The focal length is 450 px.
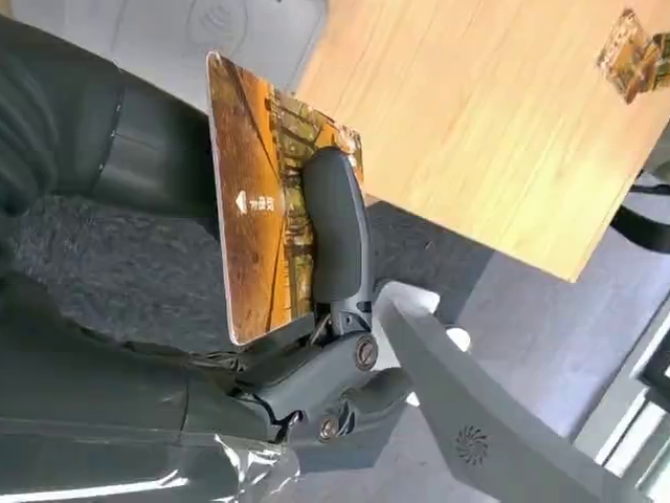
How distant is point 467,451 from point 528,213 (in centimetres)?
84.7

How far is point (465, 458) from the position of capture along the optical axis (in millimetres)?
1096

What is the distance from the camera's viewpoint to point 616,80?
1.403 feet

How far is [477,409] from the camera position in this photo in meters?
1.104

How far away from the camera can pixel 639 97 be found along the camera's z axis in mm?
461

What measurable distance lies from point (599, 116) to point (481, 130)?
0.532ft

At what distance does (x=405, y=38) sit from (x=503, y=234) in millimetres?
224

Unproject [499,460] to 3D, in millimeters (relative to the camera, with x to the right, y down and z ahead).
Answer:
(379, 481, 1033)

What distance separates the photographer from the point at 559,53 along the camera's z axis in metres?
0.373

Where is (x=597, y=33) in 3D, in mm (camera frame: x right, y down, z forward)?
(224, -187, 387)

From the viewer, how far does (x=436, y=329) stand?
4.612 feet

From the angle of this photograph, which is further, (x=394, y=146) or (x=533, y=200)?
(x=533, y=200)

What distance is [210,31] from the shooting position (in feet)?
0.723

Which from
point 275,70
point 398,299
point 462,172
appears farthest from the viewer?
point 398,299

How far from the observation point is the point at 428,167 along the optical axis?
1.151 ft

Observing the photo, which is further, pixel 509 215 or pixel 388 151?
pixel 509 215

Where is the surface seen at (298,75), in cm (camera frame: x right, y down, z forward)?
(-2.1, -10.1, 26.0)

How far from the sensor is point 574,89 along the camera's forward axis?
403 mm

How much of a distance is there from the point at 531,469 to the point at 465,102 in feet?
3.060

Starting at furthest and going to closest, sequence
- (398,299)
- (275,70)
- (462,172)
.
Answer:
(398,299), (462,172), (275,70)

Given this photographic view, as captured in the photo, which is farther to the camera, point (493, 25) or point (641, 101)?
point (641, 101)

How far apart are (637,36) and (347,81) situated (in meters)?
0.316

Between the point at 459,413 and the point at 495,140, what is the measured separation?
92.7cm
